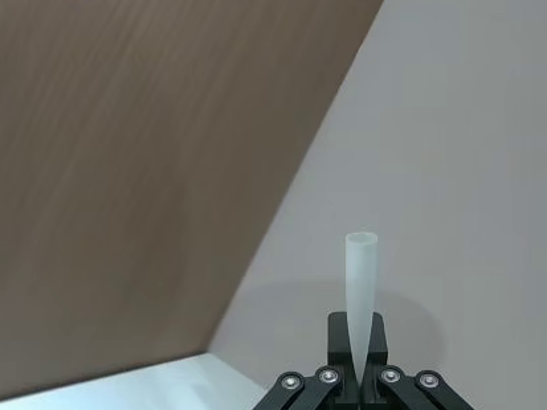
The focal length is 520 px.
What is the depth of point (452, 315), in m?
0.773
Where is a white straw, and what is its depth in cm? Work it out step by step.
Location: (358, 315)
Opposite edges: (361, 233), (361, 380)
Size in pixels = 380 - 233 = 147 px
Physical size: about 4.6 cm
Depth = focal length * physical size / size in pixels = 520 * 4.6 / 147 = 16.3 cm
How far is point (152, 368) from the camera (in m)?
0.716
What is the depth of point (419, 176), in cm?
80.1
